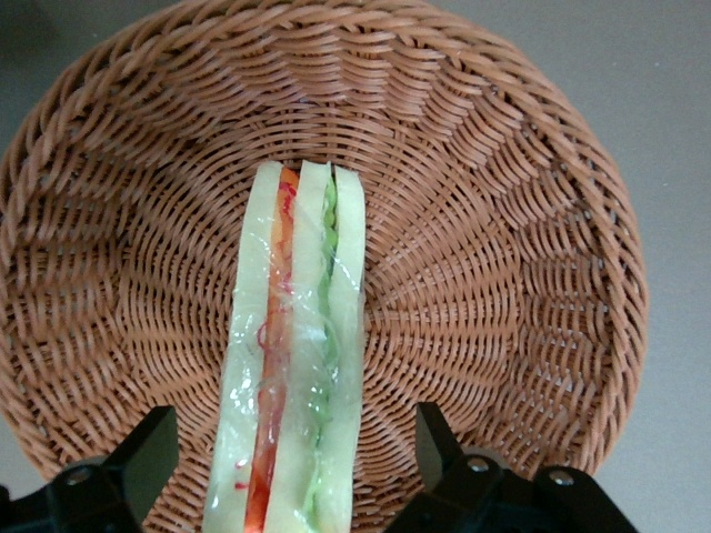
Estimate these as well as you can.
how far the sandwich at x=294, y=332 from the basket weave at x=501, y=257
(in centimeters) Leave out the unit.
Answer: 12.0
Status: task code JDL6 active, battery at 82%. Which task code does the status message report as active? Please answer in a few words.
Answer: Task code JDL6
Which is the far one, the surface at x=70, y=305 or the surface at x=328, y=211?
Answer: surface at x=70, y=305
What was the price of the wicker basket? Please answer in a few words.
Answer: The photo cannot tell that.
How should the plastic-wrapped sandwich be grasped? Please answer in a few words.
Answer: Gently, without squashing it.
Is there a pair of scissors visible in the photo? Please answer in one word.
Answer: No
